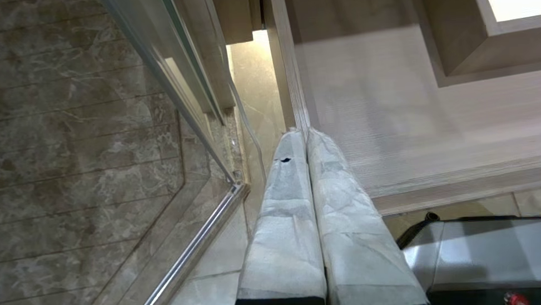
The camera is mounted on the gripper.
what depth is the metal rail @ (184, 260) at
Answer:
731 mm.
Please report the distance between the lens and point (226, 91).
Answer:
739 mm.
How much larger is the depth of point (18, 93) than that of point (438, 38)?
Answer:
289 mm.
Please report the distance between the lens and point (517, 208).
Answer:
785 mm.
